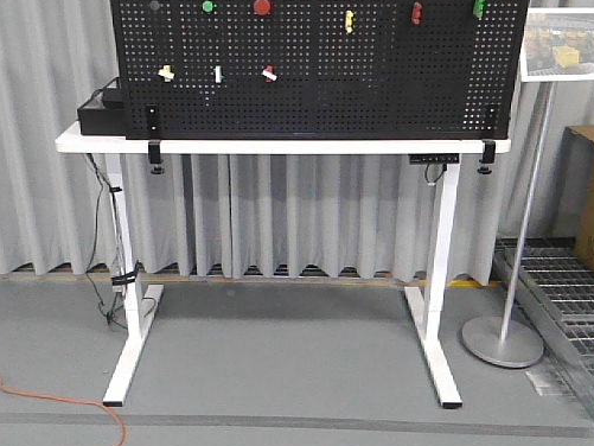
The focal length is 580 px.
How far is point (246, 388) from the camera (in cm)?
192.7
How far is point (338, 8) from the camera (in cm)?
138.2
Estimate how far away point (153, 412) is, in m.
1.827
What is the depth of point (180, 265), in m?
2.470
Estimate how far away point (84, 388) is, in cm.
194.4
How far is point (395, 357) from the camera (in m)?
2.054
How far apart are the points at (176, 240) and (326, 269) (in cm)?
64.9
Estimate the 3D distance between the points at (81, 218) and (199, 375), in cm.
88.1
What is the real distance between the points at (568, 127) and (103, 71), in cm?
183.8
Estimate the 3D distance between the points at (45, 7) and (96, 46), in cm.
21.1
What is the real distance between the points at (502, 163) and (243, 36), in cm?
126.3
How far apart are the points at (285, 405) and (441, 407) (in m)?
0.496
